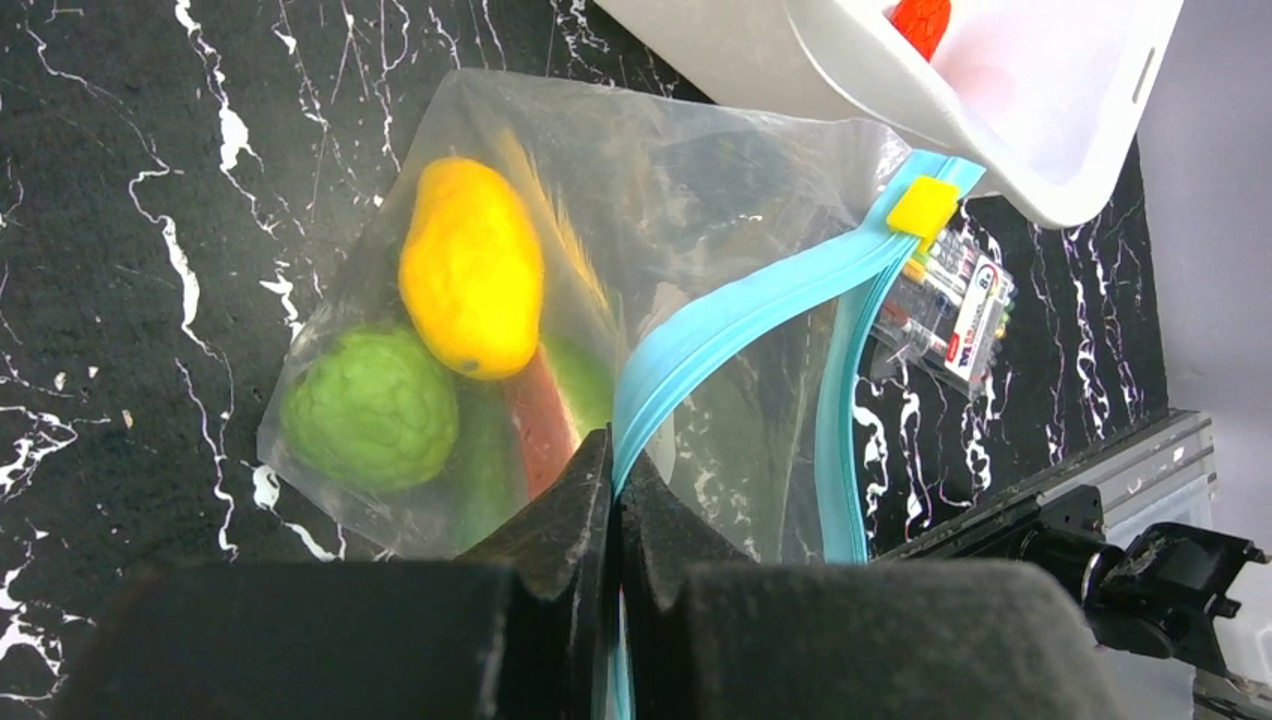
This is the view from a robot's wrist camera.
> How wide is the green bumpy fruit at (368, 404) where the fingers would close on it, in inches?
2.8
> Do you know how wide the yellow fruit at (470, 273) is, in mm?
63
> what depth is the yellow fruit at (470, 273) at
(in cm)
26.8
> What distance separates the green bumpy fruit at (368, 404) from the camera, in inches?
10.8
